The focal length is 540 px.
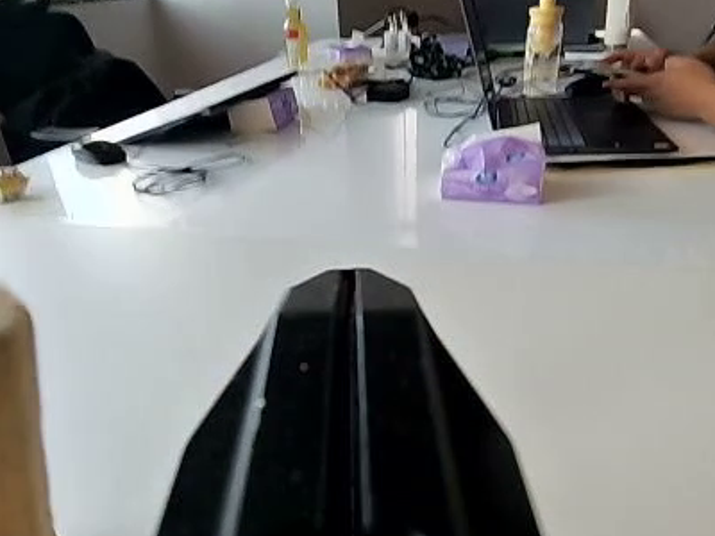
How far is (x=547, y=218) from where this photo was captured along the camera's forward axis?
1.968 feet

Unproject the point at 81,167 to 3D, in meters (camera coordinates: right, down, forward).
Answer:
(-0.430, -0.158, 0.851)

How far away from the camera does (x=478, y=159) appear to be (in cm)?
63.5

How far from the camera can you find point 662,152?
0.731 m

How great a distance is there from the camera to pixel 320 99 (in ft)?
3.906

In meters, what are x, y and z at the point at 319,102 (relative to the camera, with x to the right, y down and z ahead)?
(-0.083, -0.356, 1.156)

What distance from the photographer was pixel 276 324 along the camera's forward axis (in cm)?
7.8

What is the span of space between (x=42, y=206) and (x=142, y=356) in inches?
15.87

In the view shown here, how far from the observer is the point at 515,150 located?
0.620m

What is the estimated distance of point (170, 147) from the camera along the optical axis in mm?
915

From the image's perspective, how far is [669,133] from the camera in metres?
0.811

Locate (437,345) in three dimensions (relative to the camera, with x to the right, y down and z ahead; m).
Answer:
(0.010, 0.010, 0.071)

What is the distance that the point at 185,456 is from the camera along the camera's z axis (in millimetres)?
63
